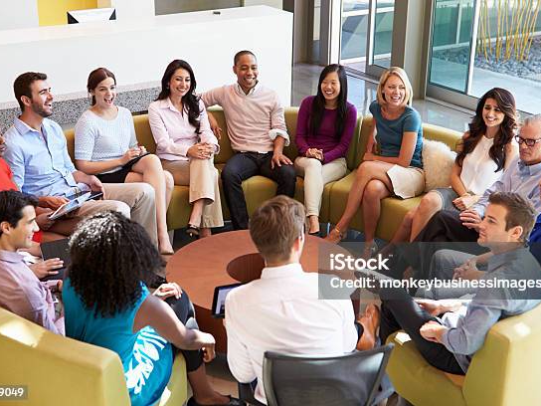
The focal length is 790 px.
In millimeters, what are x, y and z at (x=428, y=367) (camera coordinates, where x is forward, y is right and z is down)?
(3203, 640, 669)

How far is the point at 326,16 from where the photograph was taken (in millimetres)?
9717

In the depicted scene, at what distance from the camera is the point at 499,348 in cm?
283

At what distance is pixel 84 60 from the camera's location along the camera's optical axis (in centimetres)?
617

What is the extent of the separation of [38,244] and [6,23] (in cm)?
457

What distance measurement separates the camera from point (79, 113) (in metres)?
6.05

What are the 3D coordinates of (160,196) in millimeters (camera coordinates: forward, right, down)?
(4861, -680, -40)

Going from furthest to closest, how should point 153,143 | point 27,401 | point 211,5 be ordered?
point 211,5, point 153,143, point 27,401

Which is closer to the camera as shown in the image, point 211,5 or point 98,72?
point 98,72

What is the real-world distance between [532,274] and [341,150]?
7.85 ft

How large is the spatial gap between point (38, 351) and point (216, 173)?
250 centimetres

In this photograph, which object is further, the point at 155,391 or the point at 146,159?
the point at 146,159

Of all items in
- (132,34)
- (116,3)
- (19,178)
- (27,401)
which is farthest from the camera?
(116,3)

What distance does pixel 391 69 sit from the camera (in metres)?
4.96

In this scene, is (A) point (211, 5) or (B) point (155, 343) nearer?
(B) point (155, 343)

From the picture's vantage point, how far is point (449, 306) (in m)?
3.39

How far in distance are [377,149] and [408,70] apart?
371 centimetres

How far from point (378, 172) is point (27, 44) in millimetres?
2826

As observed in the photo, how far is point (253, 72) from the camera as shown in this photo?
5.26 metres

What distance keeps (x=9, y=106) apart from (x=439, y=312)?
146 inches

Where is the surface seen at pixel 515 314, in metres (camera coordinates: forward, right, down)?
(2.91, 0.90, 0.41)

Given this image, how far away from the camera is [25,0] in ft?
26.1

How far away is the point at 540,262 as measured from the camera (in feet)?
11.1
